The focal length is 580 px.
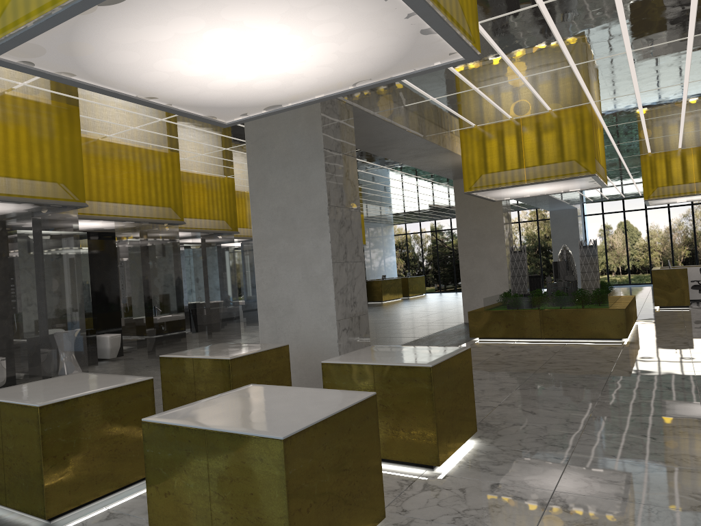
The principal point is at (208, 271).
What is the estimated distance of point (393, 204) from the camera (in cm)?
3384

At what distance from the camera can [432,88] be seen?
12.3m

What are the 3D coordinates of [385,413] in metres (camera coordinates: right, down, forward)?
(1.94, 1.56, 6.43)

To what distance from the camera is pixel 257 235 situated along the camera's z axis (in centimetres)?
1106

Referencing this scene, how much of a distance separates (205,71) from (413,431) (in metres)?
4.28

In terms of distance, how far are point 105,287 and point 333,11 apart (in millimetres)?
14558

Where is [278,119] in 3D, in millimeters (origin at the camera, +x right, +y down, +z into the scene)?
(1299, -2787, 10692)

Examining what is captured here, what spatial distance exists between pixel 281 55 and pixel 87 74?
5.81ft

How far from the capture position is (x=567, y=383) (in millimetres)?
10159

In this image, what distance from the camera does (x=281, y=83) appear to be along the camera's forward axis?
5973 mm

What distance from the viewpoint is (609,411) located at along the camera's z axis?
8.16 m

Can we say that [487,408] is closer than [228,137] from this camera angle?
Yes

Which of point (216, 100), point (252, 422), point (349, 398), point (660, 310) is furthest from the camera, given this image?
point (660, 310)

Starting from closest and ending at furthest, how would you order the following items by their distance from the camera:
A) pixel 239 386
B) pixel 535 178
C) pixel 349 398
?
1. pixel 349 398
2. pixel 239 386
3. pixel 535 178

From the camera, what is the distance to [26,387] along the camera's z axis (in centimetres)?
646

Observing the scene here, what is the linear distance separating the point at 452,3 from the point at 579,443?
5209 mm

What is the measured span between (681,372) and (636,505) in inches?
282

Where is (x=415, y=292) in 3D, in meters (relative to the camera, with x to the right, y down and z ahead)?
(15.51, 1.57, 43.87)

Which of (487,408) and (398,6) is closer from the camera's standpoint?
(398,6)

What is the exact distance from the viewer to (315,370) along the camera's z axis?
1039 centimetres

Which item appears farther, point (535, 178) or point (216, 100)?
point (535, 178)

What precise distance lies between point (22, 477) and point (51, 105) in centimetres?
786

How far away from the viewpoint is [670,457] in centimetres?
619
